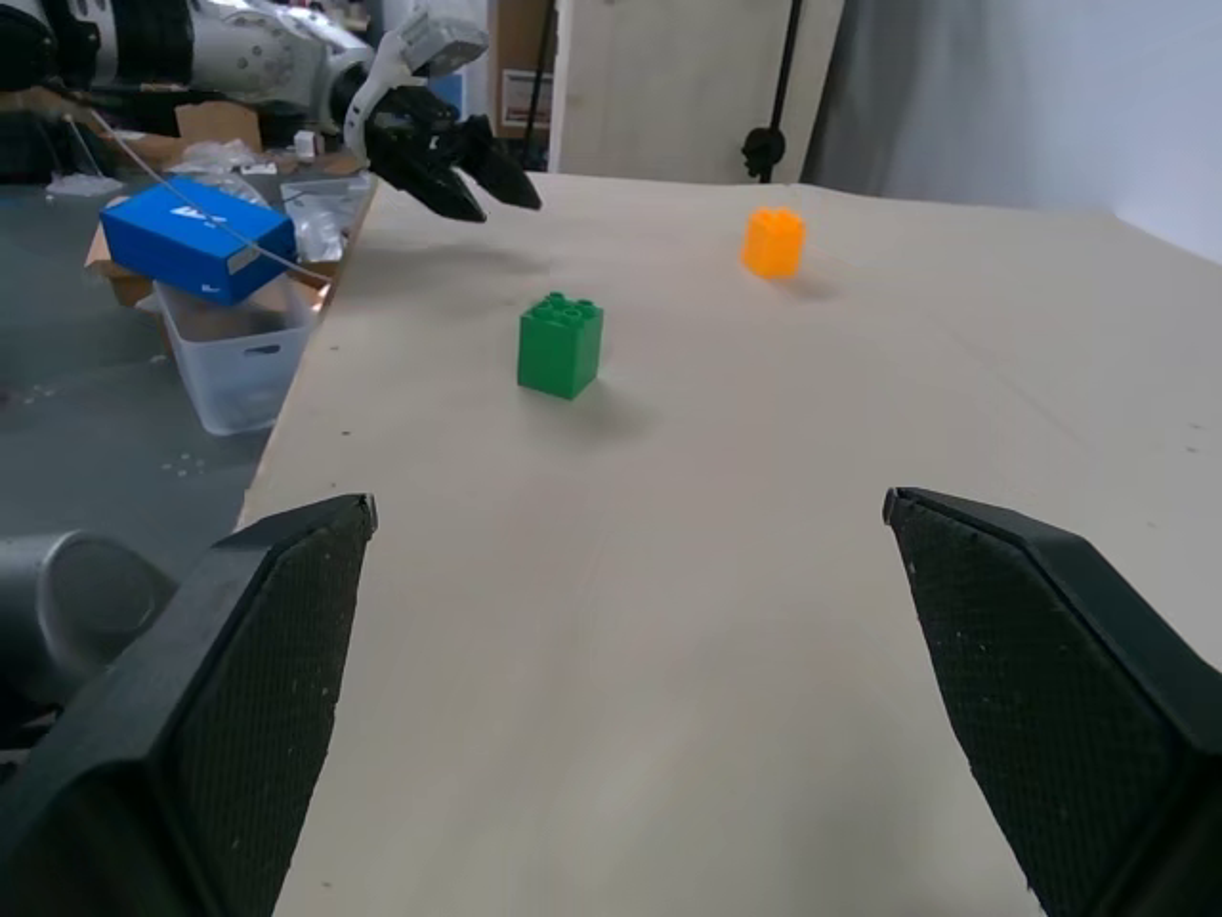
Suppose a detector swapped the horizontal pixel positions of the green block at (562, 329) and the orange block at (774, 230), with x growing rightward. Would the x-value it gives the orange block at (774, 230) be too small or too large?
too small
Towing the green block at (562, 329) and the orange block at (774, 230) away from the lens together, is the orange block at (774, 230) the trailing one?
no
First claim: the green block at (562, 329) is not nearer the camera than the orange block at (774, 230). Second claim: the orange block at (774, 230) is not nearer the camera than the green block at (562, 329). Which is mistaken, the second claim or the first claim?
the first claim
Suppose wrapping paper unrolled sideways across the frame reached the green block at (562, 329) first and the orange block at (774, 230) second. Which edge, right or left, did it start at?
left
